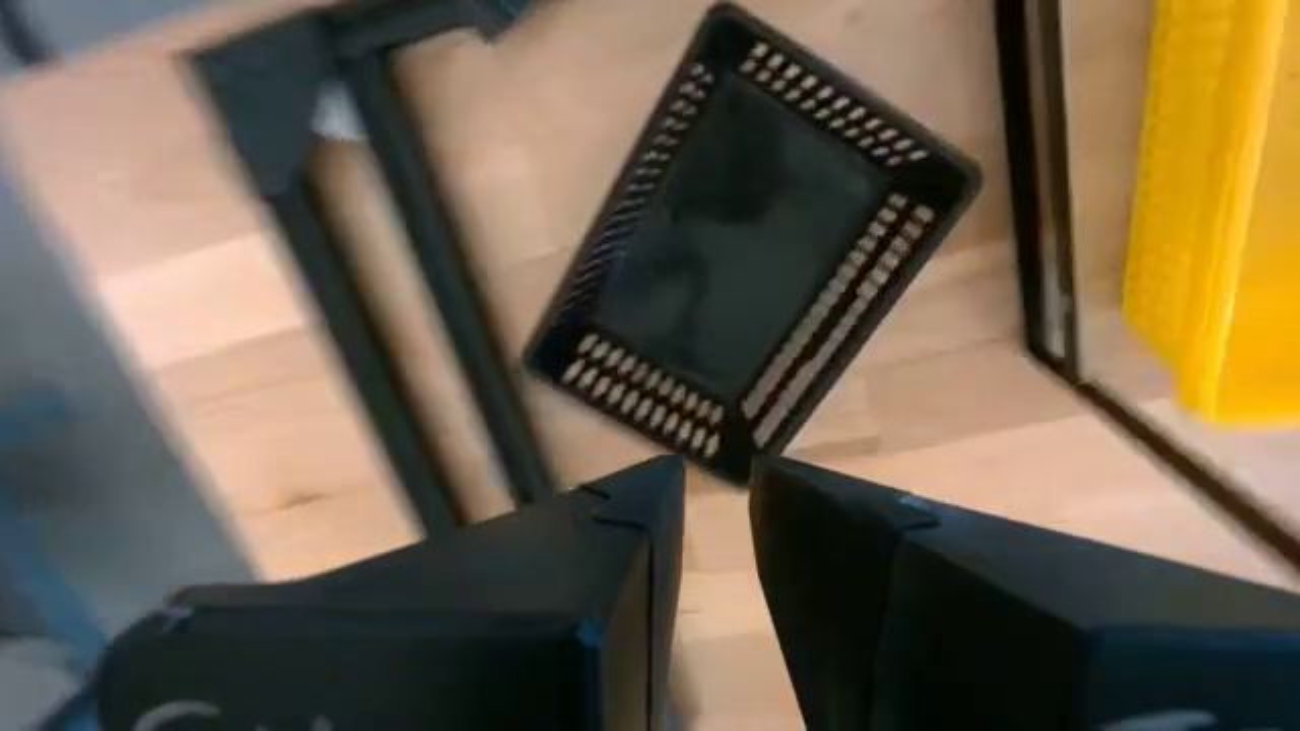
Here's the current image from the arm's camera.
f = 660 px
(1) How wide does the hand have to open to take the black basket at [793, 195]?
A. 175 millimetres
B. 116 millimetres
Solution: B.
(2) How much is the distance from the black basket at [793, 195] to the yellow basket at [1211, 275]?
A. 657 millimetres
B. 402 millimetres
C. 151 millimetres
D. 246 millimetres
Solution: C.
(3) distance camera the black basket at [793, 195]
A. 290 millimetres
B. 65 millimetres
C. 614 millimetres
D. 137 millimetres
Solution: A.
